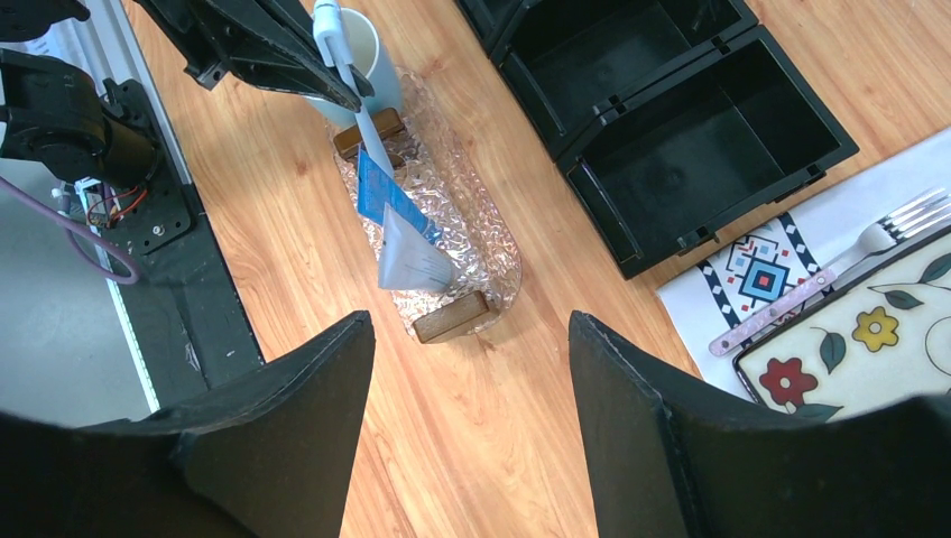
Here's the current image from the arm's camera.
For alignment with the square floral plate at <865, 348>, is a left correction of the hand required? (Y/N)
N
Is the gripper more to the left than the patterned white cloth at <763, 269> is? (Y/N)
Y
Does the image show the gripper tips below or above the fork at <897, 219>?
The gripper tips appear below the fork at <897, 219> in the image.
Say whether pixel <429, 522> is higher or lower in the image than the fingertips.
In the image, pixel <429, 522> appears lower than the fingertips.
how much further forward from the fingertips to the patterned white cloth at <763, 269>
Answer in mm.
Estimated 177 millimeters.
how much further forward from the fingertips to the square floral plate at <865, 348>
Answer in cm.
Still 11.1 centimeters.
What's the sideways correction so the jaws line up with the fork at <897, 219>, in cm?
For the fork at <897, 219>: 35.4 centimeters to the right.
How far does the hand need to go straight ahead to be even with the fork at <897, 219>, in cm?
Approximately 19.9 centimeters.
